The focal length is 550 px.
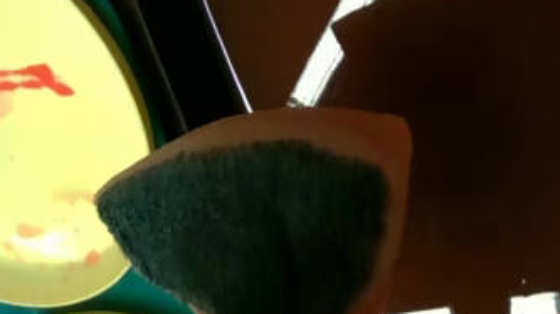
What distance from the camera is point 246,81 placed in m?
0.228

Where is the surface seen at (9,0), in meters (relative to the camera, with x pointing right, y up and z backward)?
(-0.118, 0.068, -0.238)

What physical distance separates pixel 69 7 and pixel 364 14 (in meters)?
0.112

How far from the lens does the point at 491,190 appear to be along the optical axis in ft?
0.716

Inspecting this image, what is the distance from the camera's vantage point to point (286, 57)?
221 mm

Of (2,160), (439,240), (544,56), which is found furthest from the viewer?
(2,160)

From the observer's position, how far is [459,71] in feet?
0.678

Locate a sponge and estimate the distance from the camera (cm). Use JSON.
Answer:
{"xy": [248, 225], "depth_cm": 8.8}

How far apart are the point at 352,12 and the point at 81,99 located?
0.412ft

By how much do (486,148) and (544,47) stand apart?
4.2cm

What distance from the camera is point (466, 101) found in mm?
210

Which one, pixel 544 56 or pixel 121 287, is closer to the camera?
pixel 544 56

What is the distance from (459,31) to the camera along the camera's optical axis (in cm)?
20.2

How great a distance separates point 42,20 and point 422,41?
160mm

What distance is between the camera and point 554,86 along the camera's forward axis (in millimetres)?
200

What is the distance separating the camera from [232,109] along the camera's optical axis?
229mm

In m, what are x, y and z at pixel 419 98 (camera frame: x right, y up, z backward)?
(0.054, 0.023, -0.213)

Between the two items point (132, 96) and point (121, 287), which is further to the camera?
point (121, 287)
